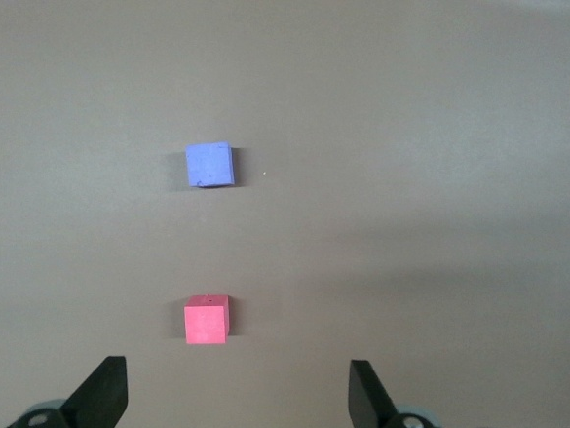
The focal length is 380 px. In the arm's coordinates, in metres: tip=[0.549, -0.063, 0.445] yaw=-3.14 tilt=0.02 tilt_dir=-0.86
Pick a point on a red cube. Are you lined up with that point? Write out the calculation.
Red cube: at (207, 321)
Going straight down, the gripper lands at: (259, 256)
Error right in the image ~ -0.079 m
Error up in the image ~ -0.091 m
Image right, in the arm's axes = (cos(yaw), sin(yaw)) = (cos(-3.14), sin(-3.14)) = (-1.000, -0.002)
Image up, in the arm's axes = (-sin(yaw), cos(yaw)) = (0.002, -1.000)
Move = error right * image right + error up * image up = -0.079 * (-1.000, -0.002) + (-0.091) * (0.002, -1.000) = (0.079, 0.091) m
Goal = tip + move = (0.549, -0.063) + (0.079, 0.091) = (0.628, 0.028) m
Distance to move = sqrt(0.079**2 + 0.091**2) = 0.121 m
Lined up (within 0.02 m)? 0.121 >= 0.02, so no
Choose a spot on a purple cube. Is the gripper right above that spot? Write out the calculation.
Purple cube: at (210, 165)
Going straight down, the gripper lands at: (259, 256)
Error right in the image ~ -0.066 m
Error up in the image ~ 0.139 m
Image right, in the arm's axes = (cos(yaw), sin(yaw)) = (cos(-3.14), sin(-3.14)) = (-1.000, -0.002)
Image up, in the arm's axes = (-sin(yaw), cos(yaw)) = (0.002, -1.000)
Move = error right * image right + error up * image up = -0.066 * (-1.000, -0.002) + 0.139 * (0.002, -1.000) = (0.066, -0.139) m
Goal = tip + move = (0.549, -0.063) + (0.066, -0.139) = (0.615, -0.202) m
Distance to move = sqrt(0.066**2 + (-0.139)**2) = 0.154 m
Lined up (within 0.02 m)? 0.154 >= 0.02, so no
